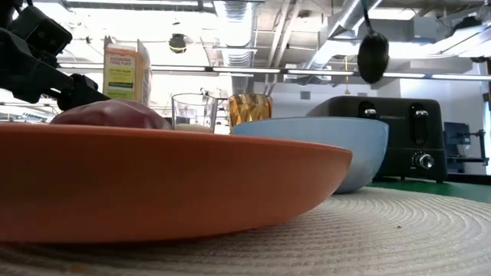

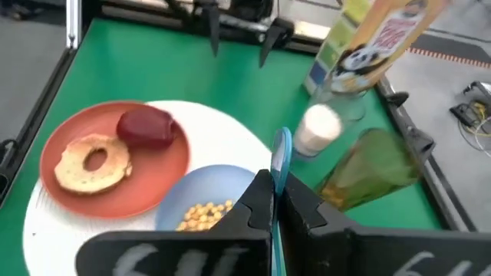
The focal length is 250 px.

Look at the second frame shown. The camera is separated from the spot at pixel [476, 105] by 98 in.
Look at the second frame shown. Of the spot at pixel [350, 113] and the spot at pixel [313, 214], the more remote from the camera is the spot at pixel [350, 113].
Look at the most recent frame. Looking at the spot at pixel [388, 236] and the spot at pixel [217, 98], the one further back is the spot at pixel [217, 98].
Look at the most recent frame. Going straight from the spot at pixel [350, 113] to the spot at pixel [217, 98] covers 12 in.
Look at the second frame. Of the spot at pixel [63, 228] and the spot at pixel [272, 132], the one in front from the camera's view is the spot at pixel [63, 228].
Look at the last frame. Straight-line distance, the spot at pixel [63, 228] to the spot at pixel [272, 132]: 15 in.
